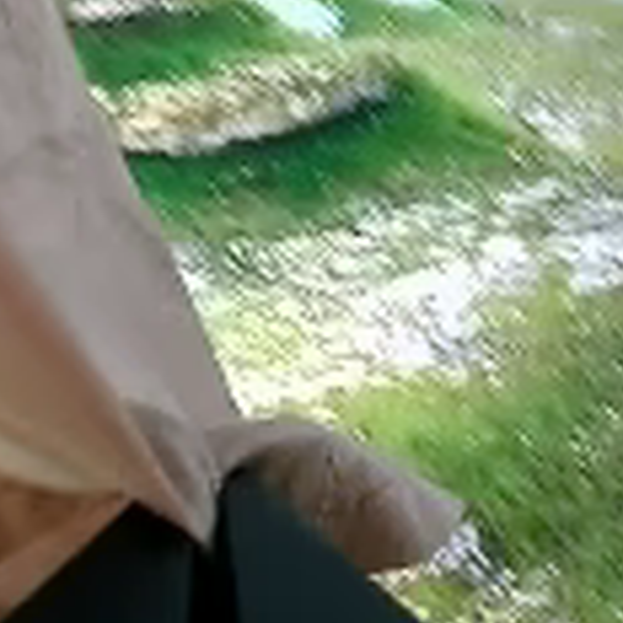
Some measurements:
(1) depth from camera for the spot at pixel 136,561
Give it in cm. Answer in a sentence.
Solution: The spot at pixel 136,561 sits about 13.0 centimetres away.
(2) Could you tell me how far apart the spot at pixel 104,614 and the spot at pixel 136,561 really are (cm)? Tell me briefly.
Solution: Around 1.4 centimetres.
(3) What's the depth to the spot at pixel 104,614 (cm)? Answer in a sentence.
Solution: It's roughly 11.6 centimetres from the lens.
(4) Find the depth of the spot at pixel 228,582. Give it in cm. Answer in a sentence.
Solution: That's 12.6 centimetres.
